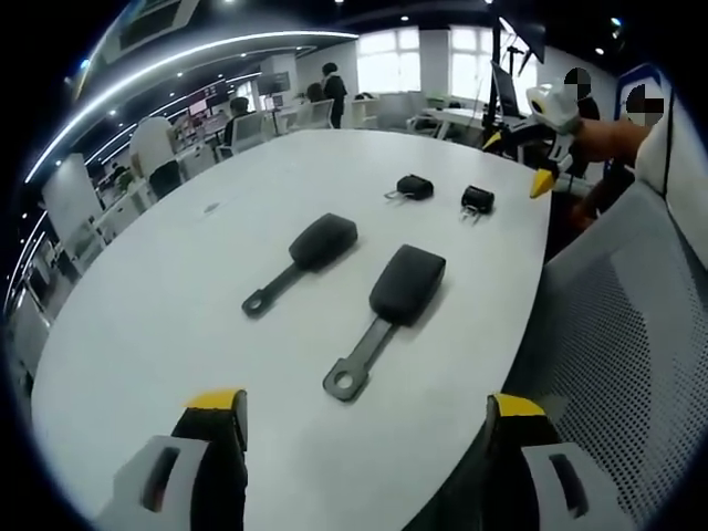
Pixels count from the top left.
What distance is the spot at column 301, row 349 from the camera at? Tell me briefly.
195 millimeters or so.

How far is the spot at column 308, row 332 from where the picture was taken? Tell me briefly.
Depth: 206 millimeters.

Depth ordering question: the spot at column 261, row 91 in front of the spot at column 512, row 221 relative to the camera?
nope

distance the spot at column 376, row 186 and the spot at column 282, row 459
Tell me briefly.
Roughly 408 millimeters in a straight line.

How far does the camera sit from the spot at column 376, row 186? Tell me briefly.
393 millimeters, roughly.

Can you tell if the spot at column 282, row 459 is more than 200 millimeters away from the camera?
nope

